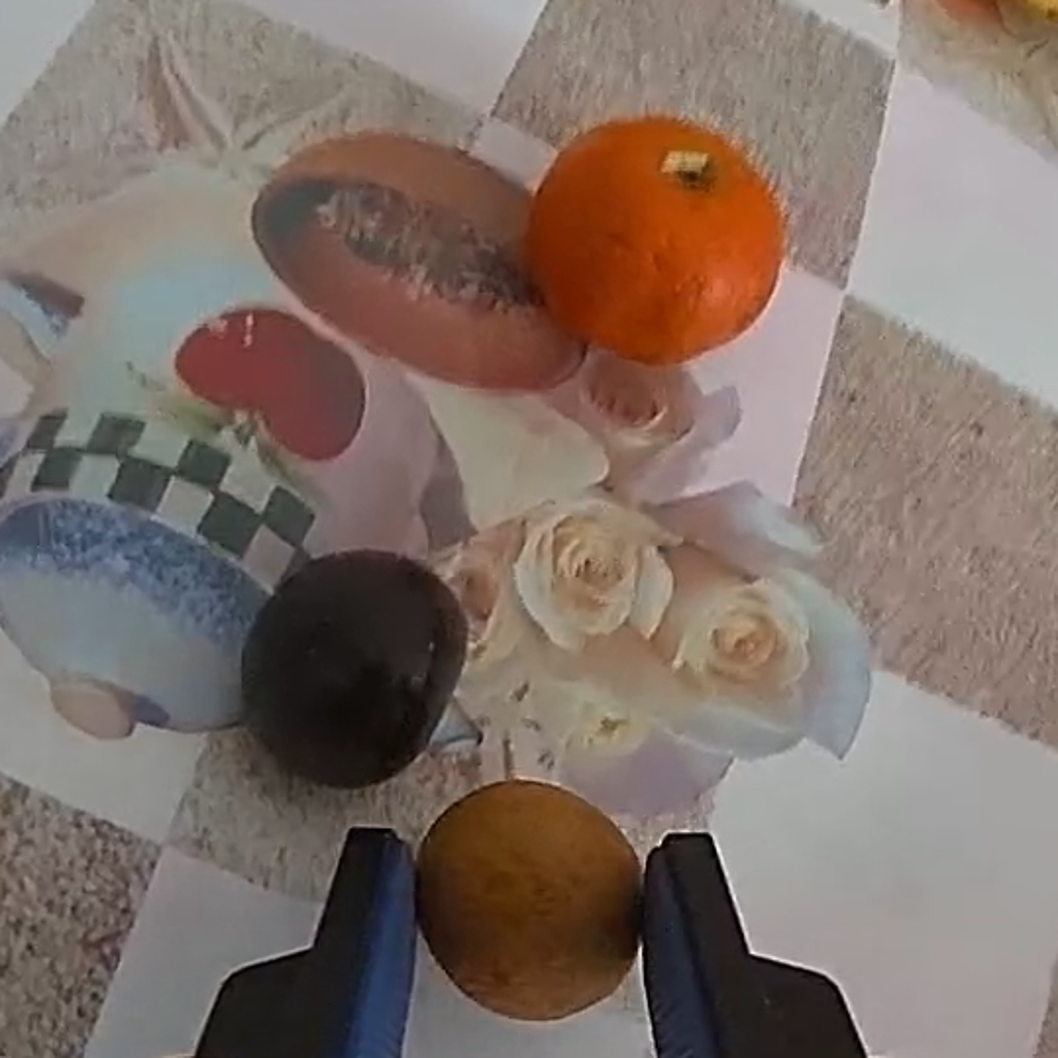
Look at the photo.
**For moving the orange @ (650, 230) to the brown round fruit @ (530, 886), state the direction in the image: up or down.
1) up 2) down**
2) down

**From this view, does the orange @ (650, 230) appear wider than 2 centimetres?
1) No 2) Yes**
2) Yes

